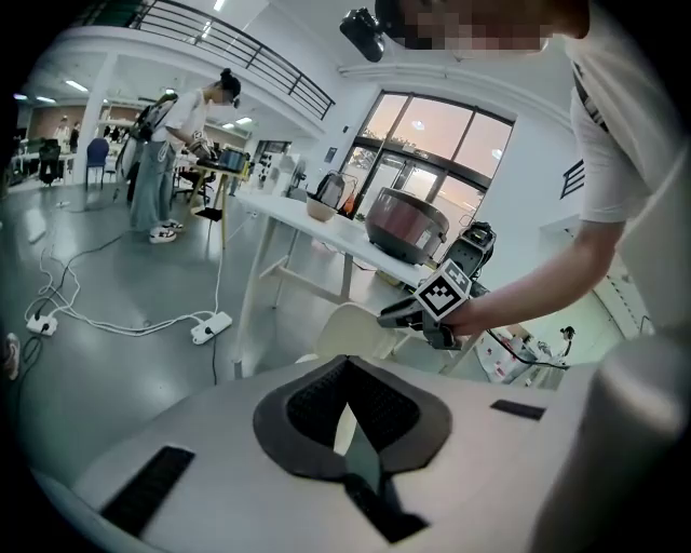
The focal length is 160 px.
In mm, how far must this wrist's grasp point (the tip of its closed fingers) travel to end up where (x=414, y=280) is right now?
385

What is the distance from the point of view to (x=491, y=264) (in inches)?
89.02

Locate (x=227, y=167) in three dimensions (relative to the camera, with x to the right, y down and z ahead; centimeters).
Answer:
(-111.8, -102.2, 115.0)

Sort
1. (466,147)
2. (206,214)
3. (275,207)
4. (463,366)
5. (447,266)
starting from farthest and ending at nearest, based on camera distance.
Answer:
(466,147) > (463,366) > (206,214) > (275,207) > (447,266)

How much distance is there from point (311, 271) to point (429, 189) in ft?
10.098

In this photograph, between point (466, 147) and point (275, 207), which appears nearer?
point (275, 207)

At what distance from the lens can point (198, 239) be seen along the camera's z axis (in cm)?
130.5

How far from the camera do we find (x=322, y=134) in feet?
12.654

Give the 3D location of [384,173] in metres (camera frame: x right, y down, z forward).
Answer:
(0.900, -2.488, 3.467)

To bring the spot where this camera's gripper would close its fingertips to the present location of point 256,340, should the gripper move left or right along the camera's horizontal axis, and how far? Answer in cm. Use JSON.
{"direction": "left", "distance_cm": 52.2}

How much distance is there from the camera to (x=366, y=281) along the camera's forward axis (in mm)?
2539

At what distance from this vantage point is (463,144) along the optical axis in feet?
8.210

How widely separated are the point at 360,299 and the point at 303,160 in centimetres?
429.0

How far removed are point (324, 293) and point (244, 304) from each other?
1.161ft

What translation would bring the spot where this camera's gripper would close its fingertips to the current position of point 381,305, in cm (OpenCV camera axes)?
(43.5, 30.5, 194.3)

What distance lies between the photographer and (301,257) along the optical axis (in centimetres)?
215.0

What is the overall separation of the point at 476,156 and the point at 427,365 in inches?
160.69

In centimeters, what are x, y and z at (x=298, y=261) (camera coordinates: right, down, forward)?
(-61.0, -19.3, 199.2)

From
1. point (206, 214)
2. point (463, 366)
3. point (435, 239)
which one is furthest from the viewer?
point (463, 366)

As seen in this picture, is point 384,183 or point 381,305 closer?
point 381,305

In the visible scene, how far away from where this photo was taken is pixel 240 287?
1095mm

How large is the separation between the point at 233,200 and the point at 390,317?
426.5 centimetres

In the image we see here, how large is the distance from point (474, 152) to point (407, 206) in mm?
4012

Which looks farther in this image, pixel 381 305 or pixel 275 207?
pixel 381 305

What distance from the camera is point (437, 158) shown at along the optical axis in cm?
279.8

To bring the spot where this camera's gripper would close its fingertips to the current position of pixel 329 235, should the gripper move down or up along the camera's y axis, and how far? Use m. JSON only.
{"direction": "up", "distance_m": 0.156}

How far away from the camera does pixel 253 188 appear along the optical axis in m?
4.998
